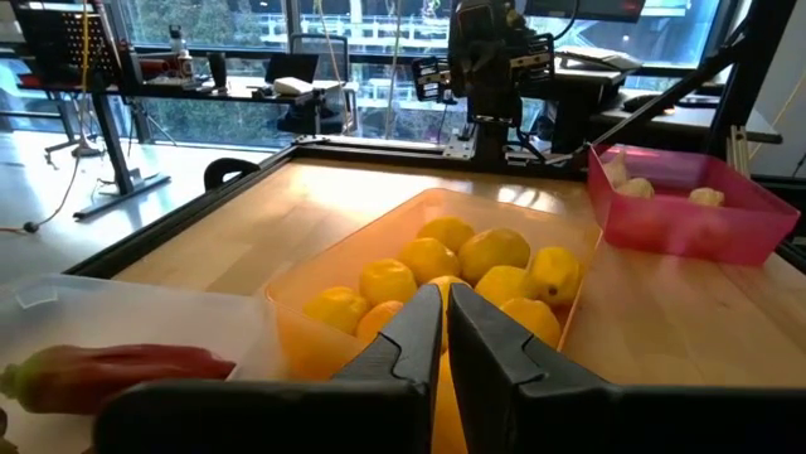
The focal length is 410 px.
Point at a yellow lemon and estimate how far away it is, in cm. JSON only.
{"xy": [387, 284], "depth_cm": 32.2}
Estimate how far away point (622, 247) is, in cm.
48.3
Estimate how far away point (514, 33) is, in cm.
52.3
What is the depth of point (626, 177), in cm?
62.0
